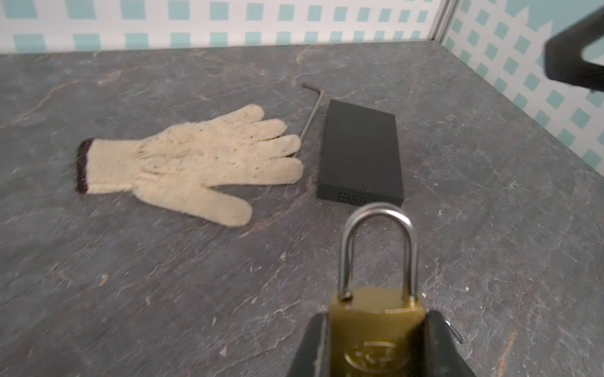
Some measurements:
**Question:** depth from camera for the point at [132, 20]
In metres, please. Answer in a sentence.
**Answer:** Along the camera's viewing axis, the point at [132, 20] is 0.555 metres out.

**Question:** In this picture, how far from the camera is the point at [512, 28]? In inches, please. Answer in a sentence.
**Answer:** The point at [512, 28] has a depth from the camera of 25.9 inches.

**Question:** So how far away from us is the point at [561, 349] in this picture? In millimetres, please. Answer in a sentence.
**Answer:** The point at [561, 349] is at a depth of 334 millimetres.

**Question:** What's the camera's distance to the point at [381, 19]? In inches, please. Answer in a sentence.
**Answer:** The range from the camera to the point at [381, 19] is 29.1 inches.

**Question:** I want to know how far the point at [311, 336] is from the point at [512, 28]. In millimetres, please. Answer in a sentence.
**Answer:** The point at [512, 28] lies at a distance from the point at [311, 336] of about 807 millimetres.

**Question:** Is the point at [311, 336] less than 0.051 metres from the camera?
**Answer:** no

